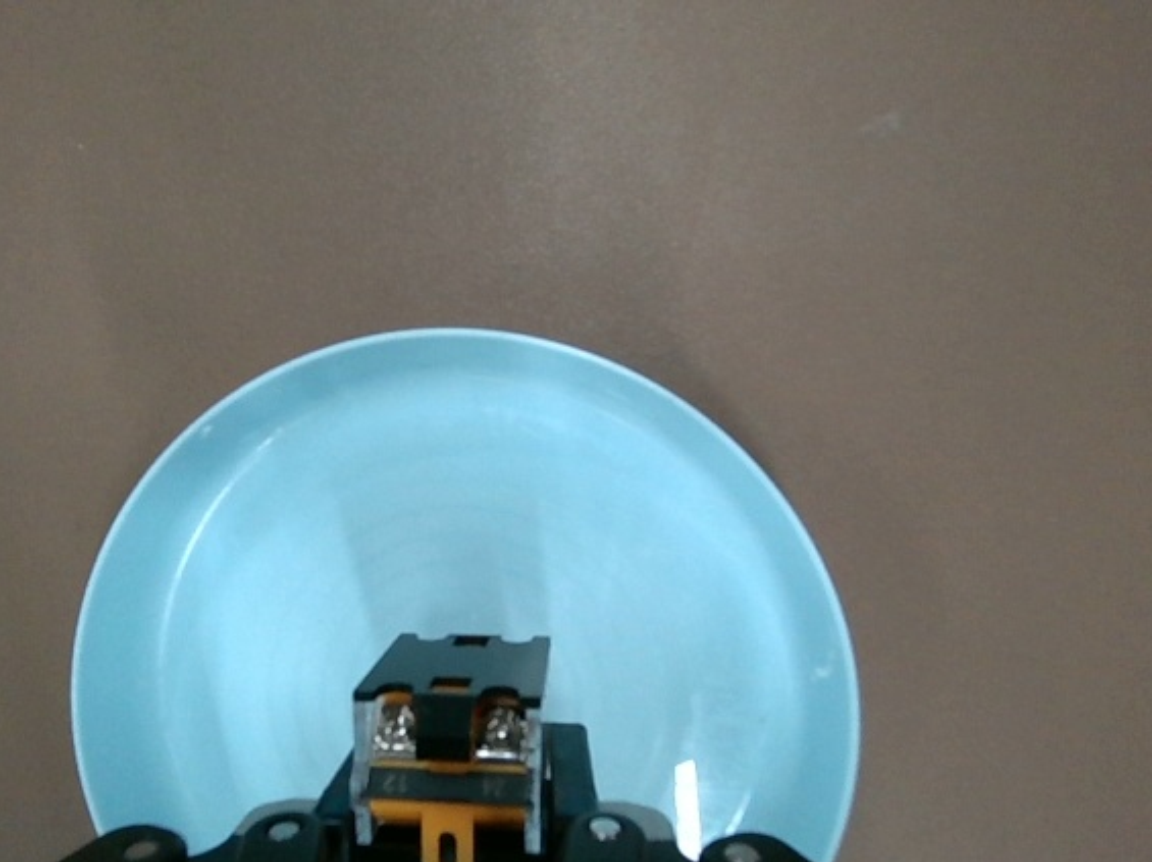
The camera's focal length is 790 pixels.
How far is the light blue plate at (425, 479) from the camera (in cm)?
18.5
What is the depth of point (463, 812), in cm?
11.6
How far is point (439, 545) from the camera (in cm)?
19.7
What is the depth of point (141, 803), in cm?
20.2
